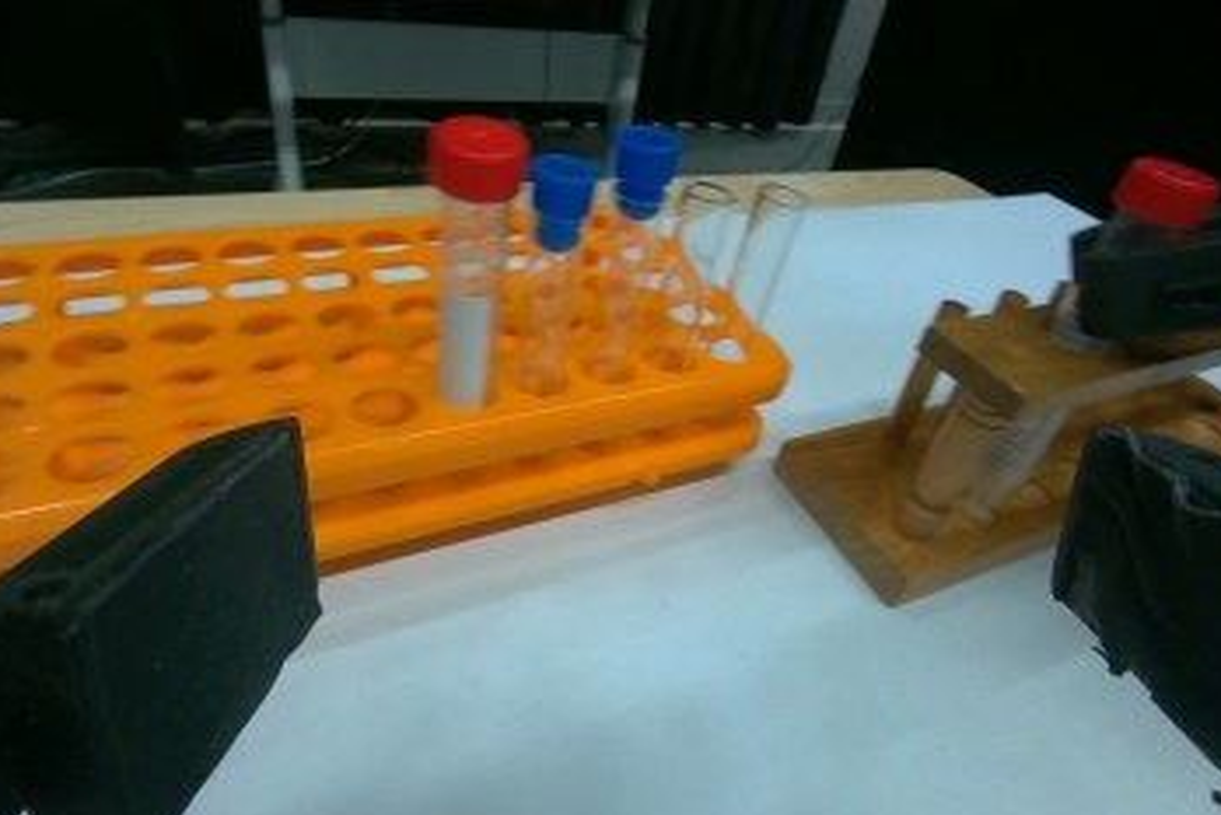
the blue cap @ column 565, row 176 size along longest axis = 0.02 m
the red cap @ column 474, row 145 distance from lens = 0.16 m
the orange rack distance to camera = 0.21 m
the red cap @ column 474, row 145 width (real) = 0.02 m
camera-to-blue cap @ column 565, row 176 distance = 0.19 m
